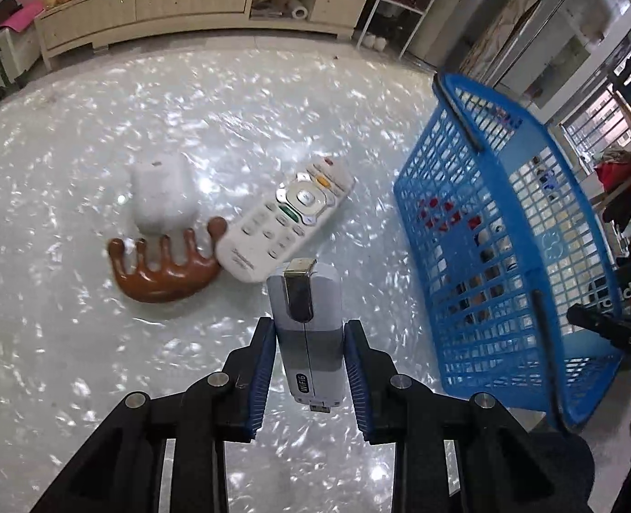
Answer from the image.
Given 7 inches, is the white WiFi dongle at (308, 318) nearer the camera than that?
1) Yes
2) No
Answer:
1) Yes
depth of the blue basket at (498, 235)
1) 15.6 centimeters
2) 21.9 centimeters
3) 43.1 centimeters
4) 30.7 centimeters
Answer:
1) 15.6 centimeters
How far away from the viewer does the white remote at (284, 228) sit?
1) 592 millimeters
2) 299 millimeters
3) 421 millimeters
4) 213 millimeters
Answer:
4) 213 millimeters
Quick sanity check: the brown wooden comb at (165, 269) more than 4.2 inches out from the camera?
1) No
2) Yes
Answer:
2) Yes
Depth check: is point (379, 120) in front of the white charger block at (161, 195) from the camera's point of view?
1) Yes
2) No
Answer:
2) No
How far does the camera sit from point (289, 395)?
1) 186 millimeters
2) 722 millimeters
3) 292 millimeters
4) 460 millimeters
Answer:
1) 186 millimeters
